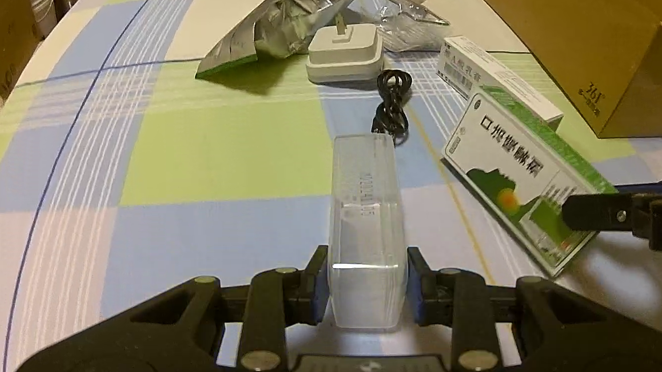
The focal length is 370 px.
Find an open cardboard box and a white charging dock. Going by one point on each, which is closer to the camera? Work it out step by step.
Open cardboard box: at (617, 46), depth ~ 26.3 cm
White charging dock: at (346, 59), depth ~ 29.4 cm
Compare the depths: 26.3 < 29.4
Closer to the camera: open cardboard box
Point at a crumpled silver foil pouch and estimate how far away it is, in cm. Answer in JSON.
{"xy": [284, 27], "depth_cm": 30.5}
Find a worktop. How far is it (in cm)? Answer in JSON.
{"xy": [125, 156], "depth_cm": 22.5}
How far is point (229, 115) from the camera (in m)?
0.266
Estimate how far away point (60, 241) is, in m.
0.171
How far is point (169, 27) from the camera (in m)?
0.348
